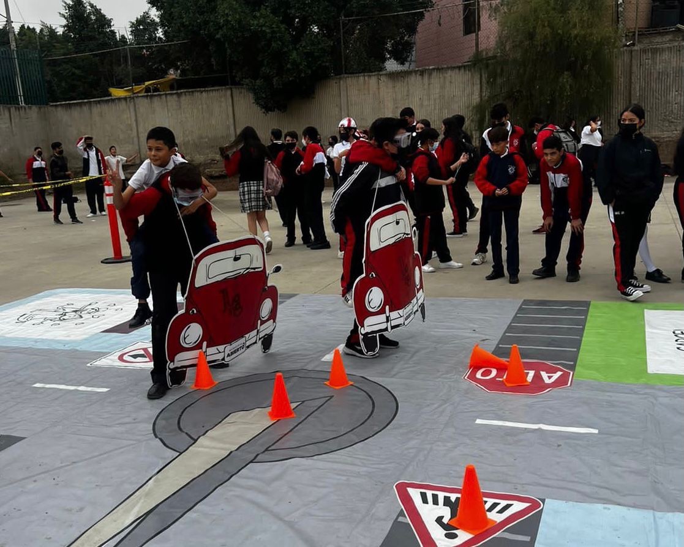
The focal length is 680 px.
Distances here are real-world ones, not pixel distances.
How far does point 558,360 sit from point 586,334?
757 mm

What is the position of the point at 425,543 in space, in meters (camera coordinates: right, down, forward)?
(0.37, 1.19, 2.97)

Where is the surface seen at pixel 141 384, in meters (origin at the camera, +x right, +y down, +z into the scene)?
(-1.55, 0.86, 5.21)

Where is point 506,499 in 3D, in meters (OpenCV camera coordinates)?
(0.80, 1.10, 3.27)

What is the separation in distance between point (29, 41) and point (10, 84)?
17126 mm

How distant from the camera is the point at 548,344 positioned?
5617mm

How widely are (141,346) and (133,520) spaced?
3086 millimetres

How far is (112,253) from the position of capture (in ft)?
37.2

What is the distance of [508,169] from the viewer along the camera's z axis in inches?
302

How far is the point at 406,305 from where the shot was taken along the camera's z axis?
18.1 ft

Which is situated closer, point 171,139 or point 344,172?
point 171,139

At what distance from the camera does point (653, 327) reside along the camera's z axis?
590 cm

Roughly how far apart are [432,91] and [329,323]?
646 inches

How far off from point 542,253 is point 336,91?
14895 mm

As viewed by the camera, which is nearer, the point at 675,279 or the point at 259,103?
the point at 675,279

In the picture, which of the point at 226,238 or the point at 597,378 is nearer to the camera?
the point at 597,378

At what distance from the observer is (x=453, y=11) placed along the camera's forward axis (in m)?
23.0

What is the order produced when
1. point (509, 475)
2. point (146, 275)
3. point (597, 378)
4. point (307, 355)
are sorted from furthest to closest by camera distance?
point (146, 275), point (307, 355), point (597, 378), point (509, 475)

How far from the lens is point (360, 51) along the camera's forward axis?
2322 cm

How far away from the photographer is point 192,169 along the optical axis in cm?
477

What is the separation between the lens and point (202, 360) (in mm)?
4988

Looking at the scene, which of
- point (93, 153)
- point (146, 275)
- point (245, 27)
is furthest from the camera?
point (245, 27)

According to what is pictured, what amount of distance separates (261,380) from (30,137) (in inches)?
952
